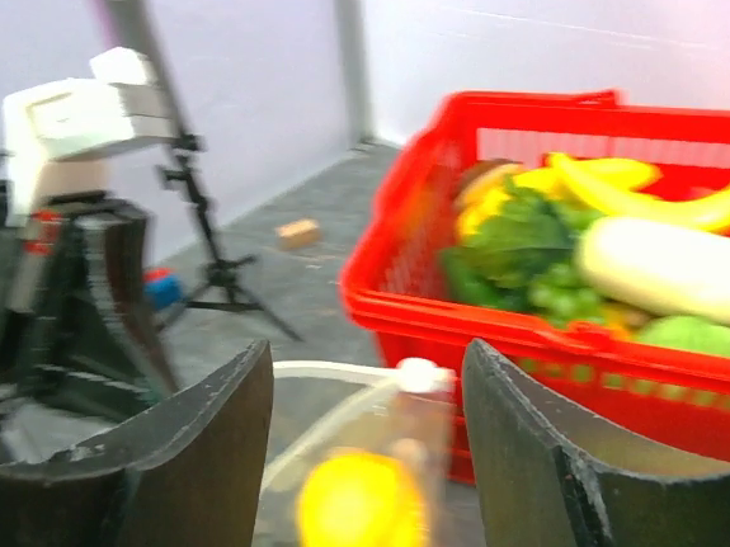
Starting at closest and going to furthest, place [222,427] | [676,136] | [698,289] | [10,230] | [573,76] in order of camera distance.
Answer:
1. [222,427]
2. [10,230]
3. [698,289]
4. [676,136]
5. [573,76]

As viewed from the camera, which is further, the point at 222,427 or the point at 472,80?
the point at 472,80

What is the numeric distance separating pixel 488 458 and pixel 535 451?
0.109 ft

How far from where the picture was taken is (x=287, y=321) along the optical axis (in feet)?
2.167

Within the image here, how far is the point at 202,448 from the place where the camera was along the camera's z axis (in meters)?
0.085

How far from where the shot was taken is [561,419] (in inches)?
3.47

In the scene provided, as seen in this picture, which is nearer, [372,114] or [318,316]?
[318,316]

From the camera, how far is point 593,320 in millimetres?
403

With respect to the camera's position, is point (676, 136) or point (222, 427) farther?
point (676, 136)

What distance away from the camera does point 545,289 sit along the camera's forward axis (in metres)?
0.418

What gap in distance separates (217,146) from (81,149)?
0.684m

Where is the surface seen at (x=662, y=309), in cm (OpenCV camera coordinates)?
(20.7, 2.5, 37.7)

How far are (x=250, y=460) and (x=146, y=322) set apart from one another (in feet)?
0.580

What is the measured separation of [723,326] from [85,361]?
0.367m

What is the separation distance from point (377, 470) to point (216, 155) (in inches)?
27.49

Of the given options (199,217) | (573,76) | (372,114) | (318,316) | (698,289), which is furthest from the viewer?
(372,114)

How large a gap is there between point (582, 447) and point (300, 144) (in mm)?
964

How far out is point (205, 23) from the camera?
78.0 cm

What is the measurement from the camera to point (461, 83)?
864 mm

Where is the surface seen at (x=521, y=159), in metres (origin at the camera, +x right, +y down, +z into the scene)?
(0.158, -0.115, 0.553)

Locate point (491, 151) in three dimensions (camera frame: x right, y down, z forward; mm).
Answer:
(129, -123, 557)

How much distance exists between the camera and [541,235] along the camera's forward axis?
1.340ft

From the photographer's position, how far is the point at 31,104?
0.707 feet
